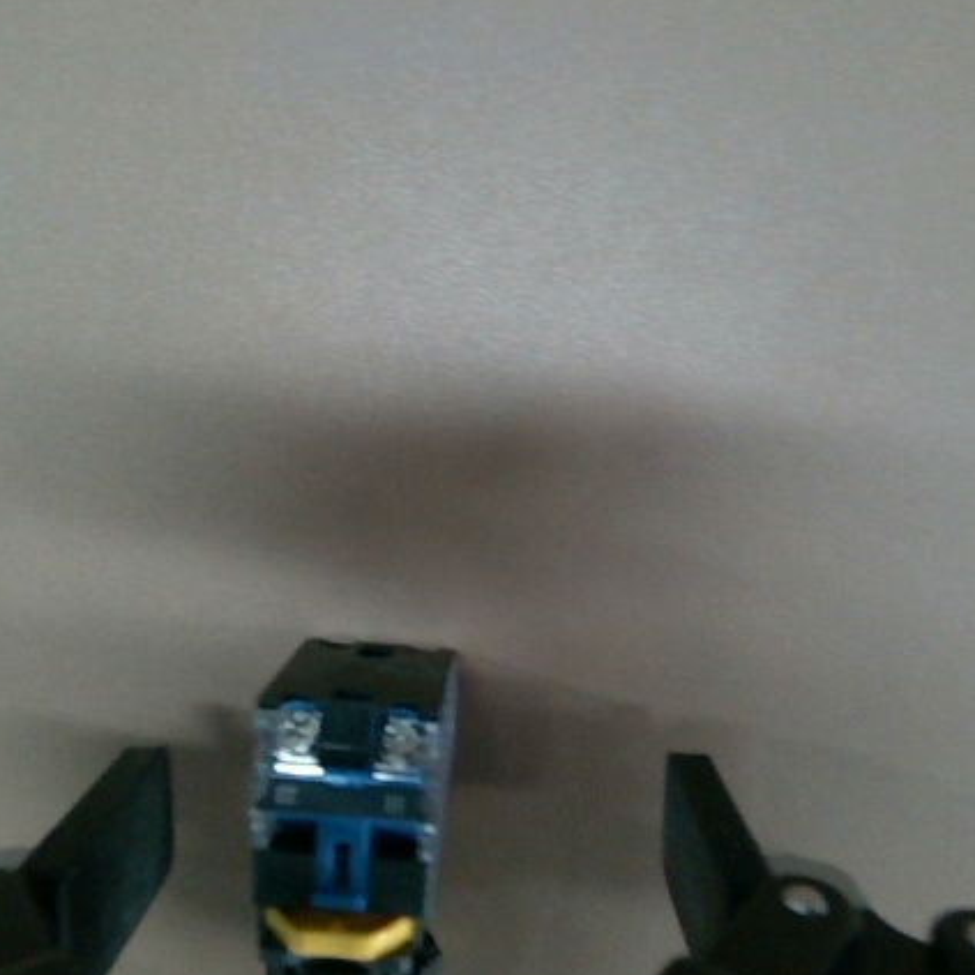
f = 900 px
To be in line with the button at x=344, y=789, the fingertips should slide 0.012 m to the left.
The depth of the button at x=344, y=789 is 0.141 m.
